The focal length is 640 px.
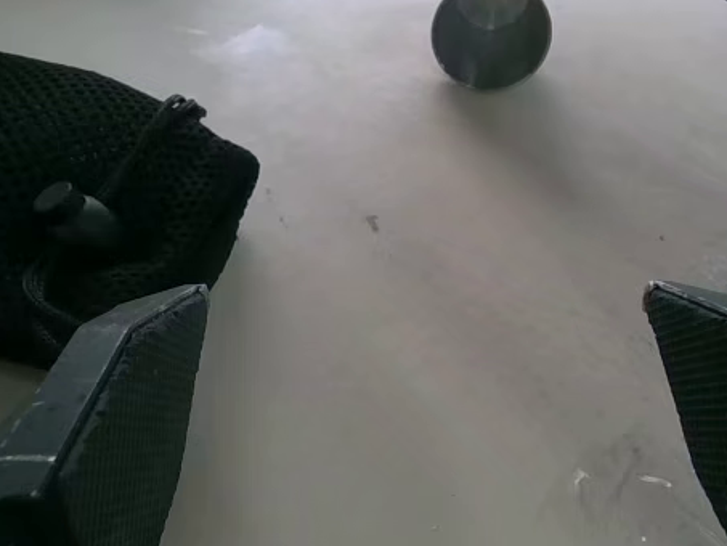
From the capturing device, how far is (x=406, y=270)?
21.2 cm

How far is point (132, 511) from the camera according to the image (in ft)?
0.229

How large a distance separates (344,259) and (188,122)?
0.064m

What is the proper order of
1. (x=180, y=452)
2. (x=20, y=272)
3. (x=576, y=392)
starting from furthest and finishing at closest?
(x=576, y=392), (x=20, y=272), (x=180, y=452)

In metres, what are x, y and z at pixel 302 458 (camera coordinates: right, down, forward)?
(-0.014, 0.044, 0.152)

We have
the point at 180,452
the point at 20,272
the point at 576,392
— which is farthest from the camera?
the point at 576,392

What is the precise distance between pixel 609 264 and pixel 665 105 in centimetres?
17.9

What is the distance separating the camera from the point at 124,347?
7.3 cm

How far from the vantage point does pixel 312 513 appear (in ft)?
0.469

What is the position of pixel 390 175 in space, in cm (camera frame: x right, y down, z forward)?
(1.1, -3.7, 24.4)

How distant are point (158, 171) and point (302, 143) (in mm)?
86

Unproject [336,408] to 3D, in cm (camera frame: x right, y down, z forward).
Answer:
(-0.7, 3.5, 16.5)

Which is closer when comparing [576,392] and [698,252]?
[576,392]

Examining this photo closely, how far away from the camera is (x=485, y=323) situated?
0.207 metres

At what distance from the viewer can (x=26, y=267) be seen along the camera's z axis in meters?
0.138

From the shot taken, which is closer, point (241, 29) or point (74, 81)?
point (74, 81)

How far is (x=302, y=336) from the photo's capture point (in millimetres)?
178

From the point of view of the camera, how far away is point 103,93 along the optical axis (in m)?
0.173

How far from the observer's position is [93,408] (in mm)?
64

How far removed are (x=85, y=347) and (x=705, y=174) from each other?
0.345m

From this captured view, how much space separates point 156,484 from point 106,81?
13.9 cm

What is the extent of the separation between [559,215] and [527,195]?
1.6cm
